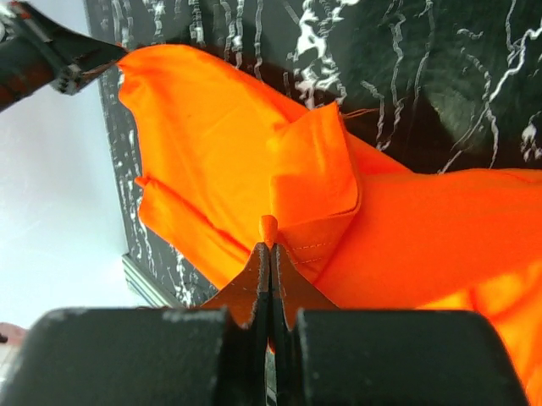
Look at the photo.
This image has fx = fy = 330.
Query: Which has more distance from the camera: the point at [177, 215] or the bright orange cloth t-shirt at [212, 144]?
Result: The point at [177, 215] is more distant.
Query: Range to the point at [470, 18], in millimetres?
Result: Close to 190 mm.
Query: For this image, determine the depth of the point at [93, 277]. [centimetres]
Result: I'd estimate 80.3 cm.
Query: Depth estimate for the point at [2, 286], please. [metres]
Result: That's 0.669 m.
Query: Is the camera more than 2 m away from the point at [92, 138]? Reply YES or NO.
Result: NO
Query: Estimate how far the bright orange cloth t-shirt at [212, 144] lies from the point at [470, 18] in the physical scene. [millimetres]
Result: They're about 288 mm apart.
